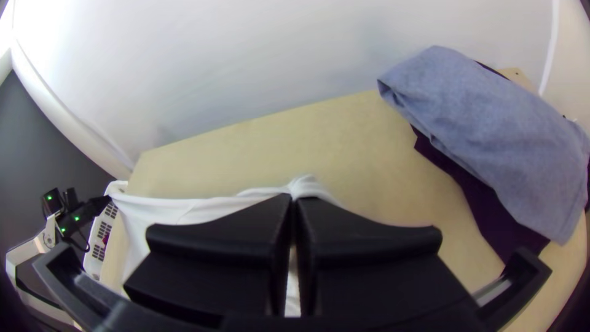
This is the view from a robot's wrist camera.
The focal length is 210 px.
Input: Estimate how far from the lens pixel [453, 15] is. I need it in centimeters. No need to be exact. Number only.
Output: 27
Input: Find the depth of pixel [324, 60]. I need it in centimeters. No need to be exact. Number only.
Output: 42
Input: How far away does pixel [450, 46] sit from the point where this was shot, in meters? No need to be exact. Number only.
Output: 0.32
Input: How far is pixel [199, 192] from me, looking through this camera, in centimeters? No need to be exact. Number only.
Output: 40
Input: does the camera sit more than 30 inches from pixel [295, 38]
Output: No.
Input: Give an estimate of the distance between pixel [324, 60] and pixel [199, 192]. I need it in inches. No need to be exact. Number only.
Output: 15
